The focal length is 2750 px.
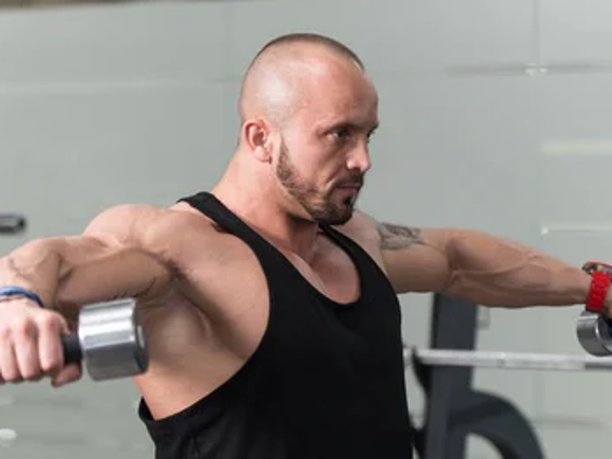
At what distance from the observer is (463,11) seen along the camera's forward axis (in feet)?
23.5

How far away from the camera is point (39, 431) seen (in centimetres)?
826

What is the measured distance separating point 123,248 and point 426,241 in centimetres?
100

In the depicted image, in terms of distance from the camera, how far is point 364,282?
3.75 m

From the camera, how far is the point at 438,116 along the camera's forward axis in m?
7.20

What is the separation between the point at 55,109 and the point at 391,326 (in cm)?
451

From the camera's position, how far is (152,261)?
3.38m

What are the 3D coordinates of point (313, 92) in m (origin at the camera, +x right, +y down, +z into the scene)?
(0.01, -0.18, 3.53)

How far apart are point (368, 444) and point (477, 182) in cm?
358

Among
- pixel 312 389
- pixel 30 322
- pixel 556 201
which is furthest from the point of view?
pixel 556 201

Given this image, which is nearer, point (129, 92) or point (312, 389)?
point (312, 389)

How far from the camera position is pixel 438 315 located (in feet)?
20.6

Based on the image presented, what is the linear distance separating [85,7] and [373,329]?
452 centimetres

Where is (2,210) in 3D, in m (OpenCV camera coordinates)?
(-0.90, -0.06, 8.18)

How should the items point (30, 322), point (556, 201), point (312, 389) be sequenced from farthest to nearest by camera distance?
point (556, 201) → point (312, 389) → point (30, 322)

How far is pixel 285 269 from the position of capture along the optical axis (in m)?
3.52

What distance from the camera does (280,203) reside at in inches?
143

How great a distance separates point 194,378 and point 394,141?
12.5 ft

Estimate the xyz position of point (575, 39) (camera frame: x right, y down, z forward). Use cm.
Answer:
(68, -48, 693)

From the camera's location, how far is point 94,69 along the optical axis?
315 inches

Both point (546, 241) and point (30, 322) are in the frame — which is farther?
point (546, 241)

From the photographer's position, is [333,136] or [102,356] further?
[333,136]

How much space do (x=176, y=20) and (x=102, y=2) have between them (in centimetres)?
29
